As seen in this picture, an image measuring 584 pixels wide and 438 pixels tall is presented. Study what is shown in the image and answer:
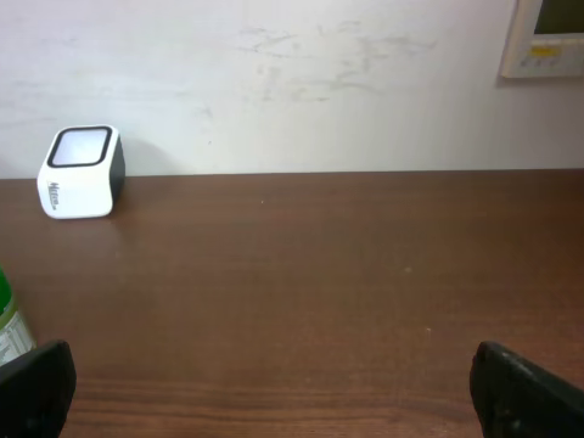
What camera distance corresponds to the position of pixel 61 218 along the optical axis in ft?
1.628

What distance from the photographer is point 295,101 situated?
22.59 inches

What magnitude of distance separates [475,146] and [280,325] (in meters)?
0.453

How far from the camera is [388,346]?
0.321 metres

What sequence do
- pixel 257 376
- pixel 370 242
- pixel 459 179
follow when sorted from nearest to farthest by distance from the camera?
pixel 257 376 → pixel 370 242 → pixel 459 179

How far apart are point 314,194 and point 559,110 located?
1.250ft

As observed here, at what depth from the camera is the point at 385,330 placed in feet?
1.106

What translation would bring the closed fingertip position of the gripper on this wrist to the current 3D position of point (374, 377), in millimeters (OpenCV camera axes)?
(66, 83, 200)

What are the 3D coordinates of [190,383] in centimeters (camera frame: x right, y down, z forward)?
(-7.5, 12.1, 28.5)

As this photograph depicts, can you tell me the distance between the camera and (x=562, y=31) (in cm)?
53.6

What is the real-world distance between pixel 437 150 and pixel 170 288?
45.5cm

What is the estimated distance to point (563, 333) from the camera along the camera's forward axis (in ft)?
1.107

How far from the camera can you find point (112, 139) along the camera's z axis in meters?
0.524

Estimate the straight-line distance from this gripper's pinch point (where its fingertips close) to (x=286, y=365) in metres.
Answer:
0.222

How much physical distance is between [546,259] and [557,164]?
29.0cm

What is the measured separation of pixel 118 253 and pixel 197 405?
0.741ft

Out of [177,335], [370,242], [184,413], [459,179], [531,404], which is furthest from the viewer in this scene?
[459,179]

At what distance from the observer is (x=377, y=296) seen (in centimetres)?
37.4

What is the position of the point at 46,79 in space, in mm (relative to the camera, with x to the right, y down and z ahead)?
(-353, -200, 542)

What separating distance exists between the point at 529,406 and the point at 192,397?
0.249 m

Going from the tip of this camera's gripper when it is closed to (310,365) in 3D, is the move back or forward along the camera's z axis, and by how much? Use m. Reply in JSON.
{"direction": "forward", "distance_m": 0.209}

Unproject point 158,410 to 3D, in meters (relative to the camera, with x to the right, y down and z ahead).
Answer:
(-0.092, 0.132, 0.266)

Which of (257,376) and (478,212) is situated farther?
(478,212)

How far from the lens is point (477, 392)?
94mm

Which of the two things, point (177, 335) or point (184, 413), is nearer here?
point (184, 413)

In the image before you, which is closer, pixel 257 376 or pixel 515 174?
pixel 257 376

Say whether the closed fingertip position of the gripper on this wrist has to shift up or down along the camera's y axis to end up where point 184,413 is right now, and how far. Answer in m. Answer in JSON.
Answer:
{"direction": "down", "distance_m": 0.098}
